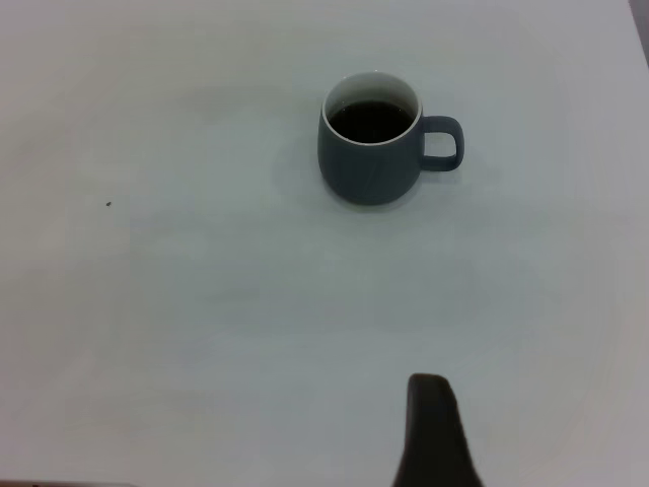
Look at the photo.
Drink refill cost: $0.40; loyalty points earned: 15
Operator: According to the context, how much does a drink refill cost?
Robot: A drink refill costs $0.40.
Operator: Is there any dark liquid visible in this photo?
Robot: Yes, there is.
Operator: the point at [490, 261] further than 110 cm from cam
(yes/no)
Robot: no
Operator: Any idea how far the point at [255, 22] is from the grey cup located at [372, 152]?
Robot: 27.1 cm
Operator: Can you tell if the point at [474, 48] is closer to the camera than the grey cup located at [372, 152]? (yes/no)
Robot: no
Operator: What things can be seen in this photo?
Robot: A mug with dark liquid in it, a pale tabletop and part of a gripper are in view.
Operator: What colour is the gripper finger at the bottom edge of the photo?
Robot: Black
